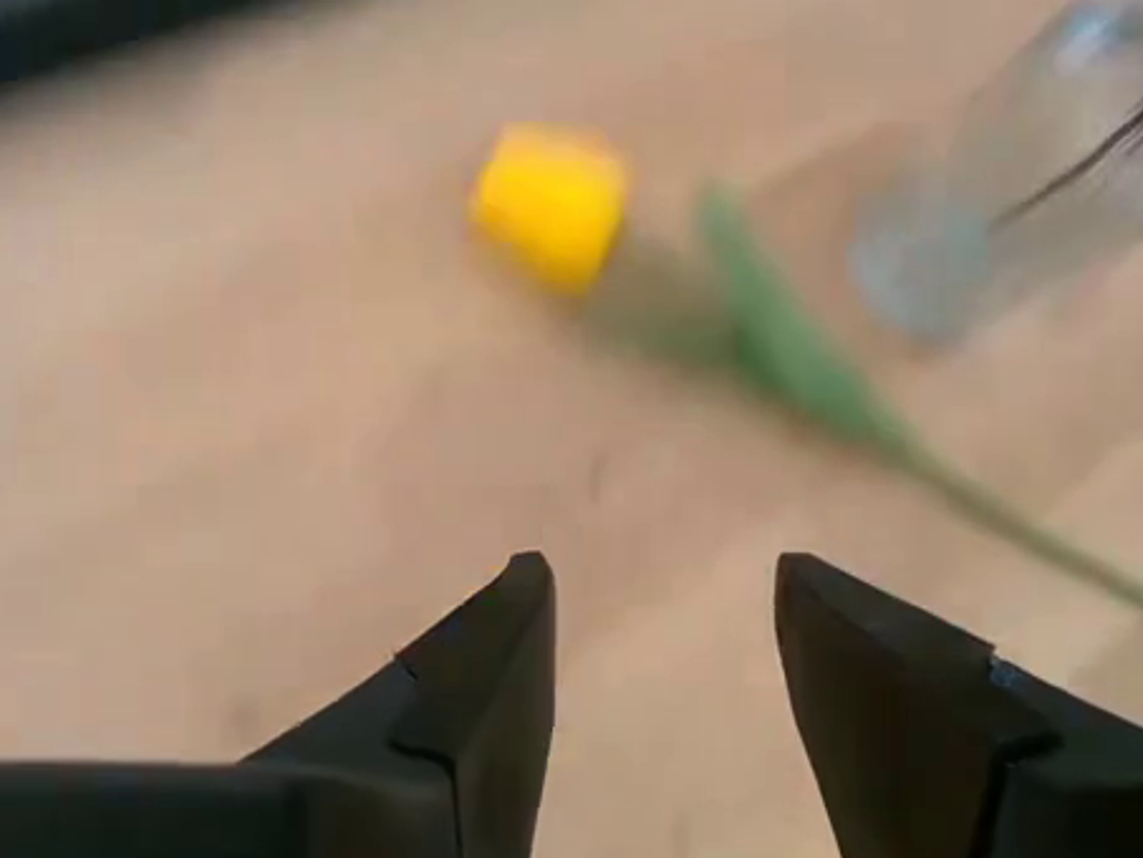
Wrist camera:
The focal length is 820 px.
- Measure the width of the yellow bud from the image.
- 4.3 centimeters.
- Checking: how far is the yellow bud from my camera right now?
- 22.4 centimeters.
